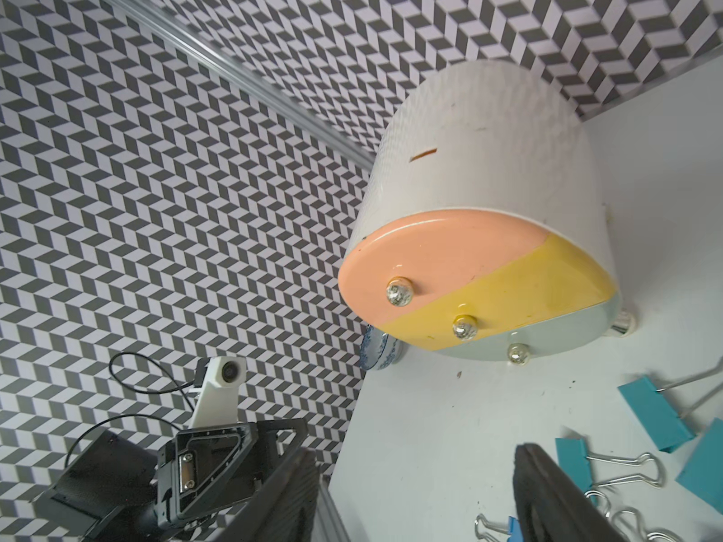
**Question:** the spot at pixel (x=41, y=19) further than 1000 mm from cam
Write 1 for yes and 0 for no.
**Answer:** 0

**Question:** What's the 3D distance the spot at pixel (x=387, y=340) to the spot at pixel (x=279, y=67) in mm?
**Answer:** 550 mm

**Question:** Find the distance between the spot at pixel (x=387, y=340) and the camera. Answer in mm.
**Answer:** 566 mm

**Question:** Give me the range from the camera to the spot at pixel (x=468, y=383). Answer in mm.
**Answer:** 386 mm

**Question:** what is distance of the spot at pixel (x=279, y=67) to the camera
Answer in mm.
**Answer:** 638 mm

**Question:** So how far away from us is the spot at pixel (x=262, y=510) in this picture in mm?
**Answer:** 66 mm

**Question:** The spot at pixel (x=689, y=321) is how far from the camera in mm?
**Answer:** 210 mm

